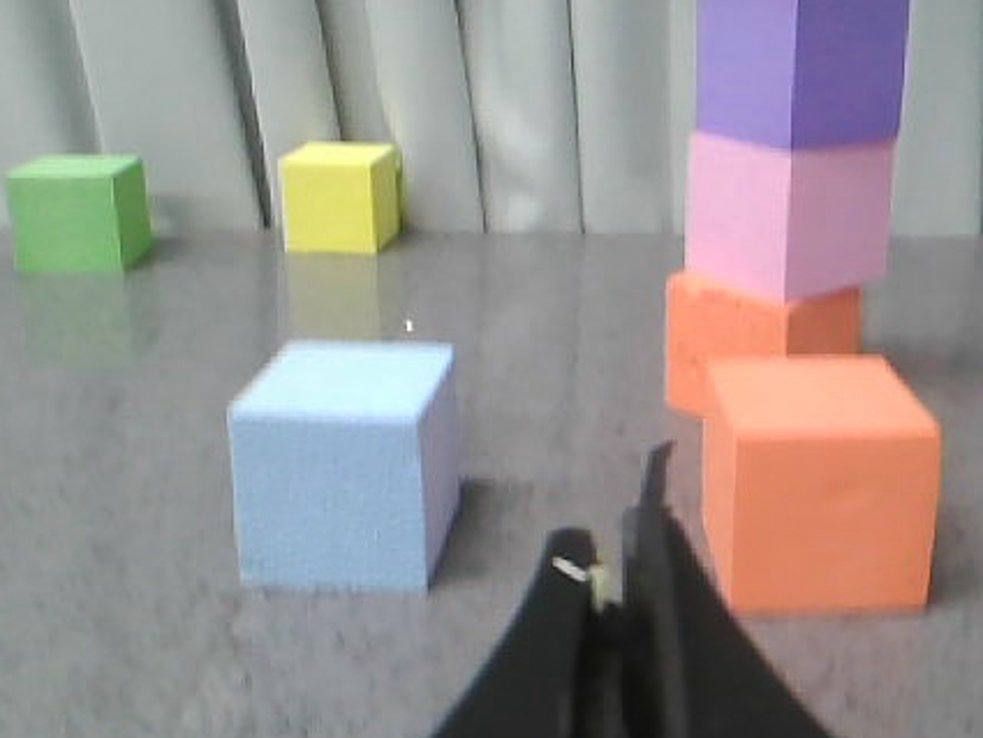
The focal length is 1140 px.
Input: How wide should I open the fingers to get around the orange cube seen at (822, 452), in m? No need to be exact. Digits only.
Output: 0.08
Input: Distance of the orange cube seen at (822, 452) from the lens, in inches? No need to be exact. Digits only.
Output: 13
